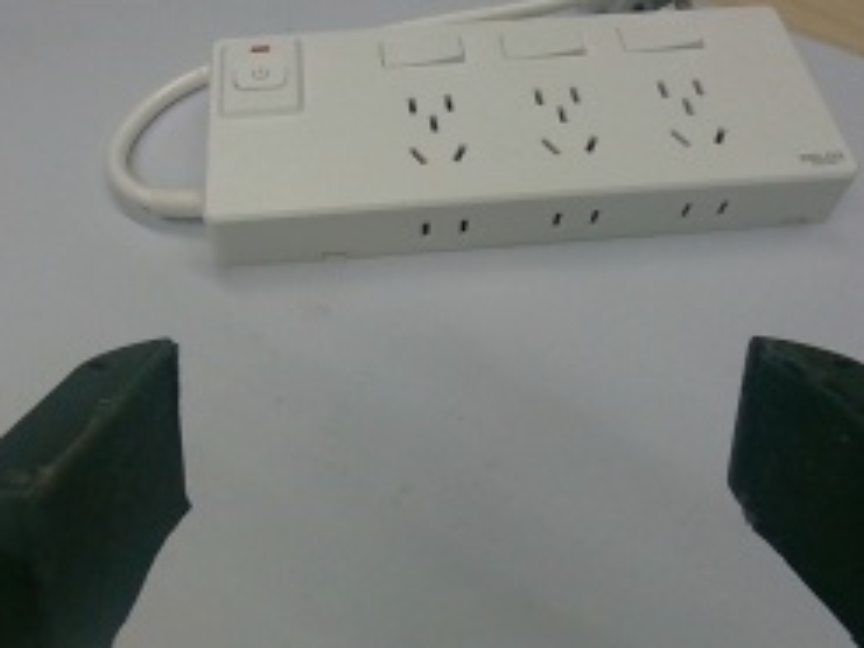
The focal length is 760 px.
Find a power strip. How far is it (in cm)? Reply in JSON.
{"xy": [494, 134], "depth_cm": 25.4}
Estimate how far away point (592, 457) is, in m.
0.22
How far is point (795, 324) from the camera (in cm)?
24.3
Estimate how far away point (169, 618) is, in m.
0.20
